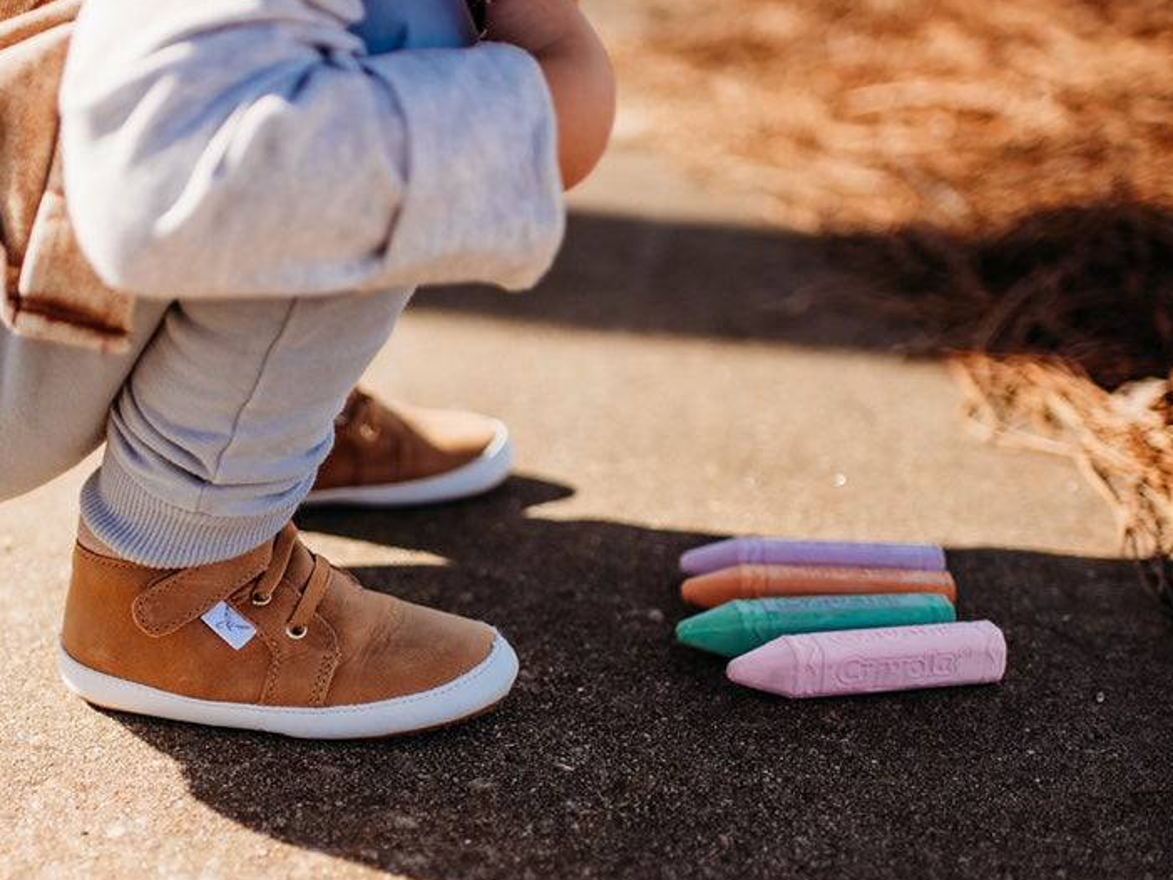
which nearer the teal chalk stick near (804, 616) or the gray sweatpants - the gray sweatpants
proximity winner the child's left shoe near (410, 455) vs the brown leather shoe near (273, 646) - the brown leather shoe
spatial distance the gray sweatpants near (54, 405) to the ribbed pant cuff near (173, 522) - 5.3 centimeters
